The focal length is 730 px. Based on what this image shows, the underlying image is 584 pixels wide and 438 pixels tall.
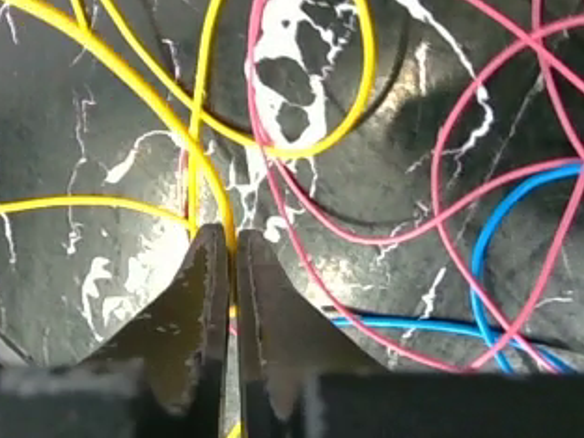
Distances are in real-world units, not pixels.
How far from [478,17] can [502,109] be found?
0.74 inches

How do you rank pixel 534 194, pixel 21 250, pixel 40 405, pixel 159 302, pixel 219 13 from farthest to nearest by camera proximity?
pixel 21 250
pixel 219 13
pixel 534 194
pixel 159 302
pixel 40 405

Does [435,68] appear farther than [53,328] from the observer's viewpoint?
No

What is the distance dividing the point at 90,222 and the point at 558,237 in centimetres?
15.4

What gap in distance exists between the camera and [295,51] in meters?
0.17

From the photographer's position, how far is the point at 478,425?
0.113 ft

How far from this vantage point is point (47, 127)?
237 mm

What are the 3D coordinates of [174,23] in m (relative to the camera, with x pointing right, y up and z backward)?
(-0.031, 0.051, -0.186)

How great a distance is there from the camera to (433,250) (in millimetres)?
170

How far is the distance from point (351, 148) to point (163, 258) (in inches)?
3.33

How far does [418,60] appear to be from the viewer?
0.499ft

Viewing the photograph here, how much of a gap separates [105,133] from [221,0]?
0.220 ft

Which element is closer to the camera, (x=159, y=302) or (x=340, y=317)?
(x=159, y=302)

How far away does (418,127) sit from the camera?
159 millimetres

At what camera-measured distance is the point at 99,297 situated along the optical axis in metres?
0.26

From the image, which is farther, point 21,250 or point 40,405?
point 21,250

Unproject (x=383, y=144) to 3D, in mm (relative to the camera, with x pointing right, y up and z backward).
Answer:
(20, 17, -166)

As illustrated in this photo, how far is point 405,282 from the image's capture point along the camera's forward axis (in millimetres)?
179

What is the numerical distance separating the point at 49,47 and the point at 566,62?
0.503ft

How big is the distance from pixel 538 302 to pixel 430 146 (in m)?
0.04

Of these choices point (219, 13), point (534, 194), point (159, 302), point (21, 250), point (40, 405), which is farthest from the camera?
point (21, 250)

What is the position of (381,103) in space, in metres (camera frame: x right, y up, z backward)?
(0.020, 0.026, -0.161)

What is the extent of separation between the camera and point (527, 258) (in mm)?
158
